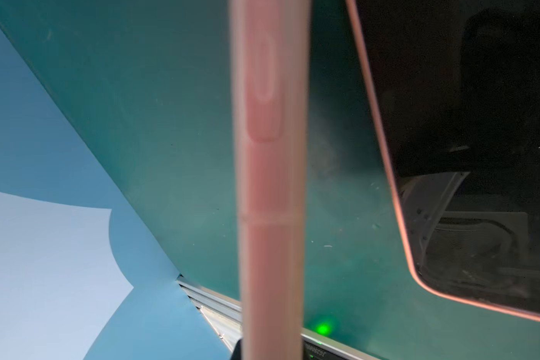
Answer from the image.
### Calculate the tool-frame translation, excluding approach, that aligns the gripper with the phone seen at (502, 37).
2.2 inches right, 3.6 inches up.

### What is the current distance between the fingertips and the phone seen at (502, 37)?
4.2 inches.

